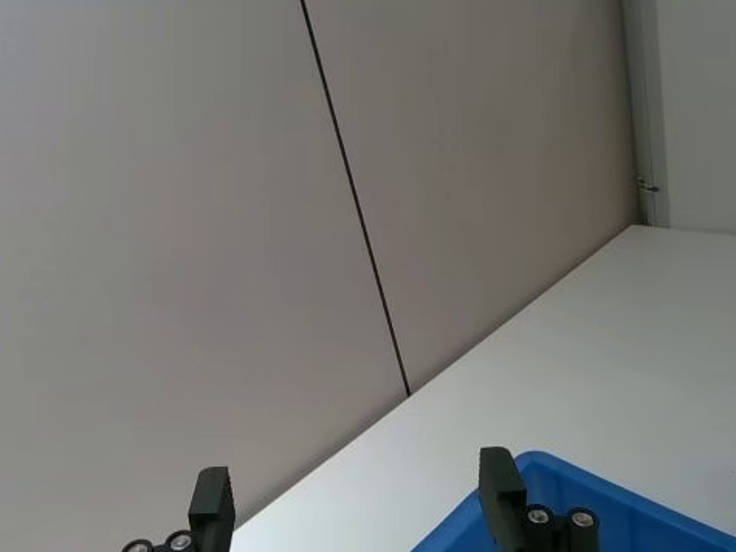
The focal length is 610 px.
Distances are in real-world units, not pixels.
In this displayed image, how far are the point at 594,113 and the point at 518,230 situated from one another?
0.594 feet

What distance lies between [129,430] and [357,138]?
287mm

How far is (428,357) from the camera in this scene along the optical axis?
609mm

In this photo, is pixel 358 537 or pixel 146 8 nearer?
pixel 146 8

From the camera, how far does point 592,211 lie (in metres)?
0.76

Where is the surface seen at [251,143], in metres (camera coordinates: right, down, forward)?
(-0.086, -0.098, 0.447)

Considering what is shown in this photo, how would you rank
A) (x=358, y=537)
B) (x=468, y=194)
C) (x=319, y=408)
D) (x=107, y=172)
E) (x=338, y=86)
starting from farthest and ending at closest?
(x=468, y=194), (x=319, y=408), (x=338, y=86), (x=358, y=537), (x=107, y=172)

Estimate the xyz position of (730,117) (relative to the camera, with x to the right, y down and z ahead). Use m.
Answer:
(0.390, -0.171, 0.672)

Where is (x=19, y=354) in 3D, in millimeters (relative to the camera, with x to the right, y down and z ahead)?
(-213, 48, 360)

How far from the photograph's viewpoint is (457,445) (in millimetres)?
512

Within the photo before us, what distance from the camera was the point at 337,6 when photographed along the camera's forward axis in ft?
1.57

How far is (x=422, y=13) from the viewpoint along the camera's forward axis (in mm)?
534

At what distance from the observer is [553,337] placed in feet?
2.06

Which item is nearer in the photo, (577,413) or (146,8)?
(146,8)

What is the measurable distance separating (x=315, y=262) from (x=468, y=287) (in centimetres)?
19.9

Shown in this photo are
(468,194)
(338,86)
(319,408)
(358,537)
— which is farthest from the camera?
(468,194)

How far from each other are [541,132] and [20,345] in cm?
54.0

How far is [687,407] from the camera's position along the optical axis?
0.49 metres

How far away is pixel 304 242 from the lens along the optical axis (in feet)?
1.61

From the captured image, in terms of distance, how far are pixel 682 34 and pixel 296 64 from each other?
0.46 metres

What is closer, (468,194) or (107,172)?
(107,172)

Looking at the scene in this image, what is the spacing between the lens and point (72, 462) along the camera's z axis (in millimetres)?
391

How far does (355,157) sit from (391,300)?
0.14 m
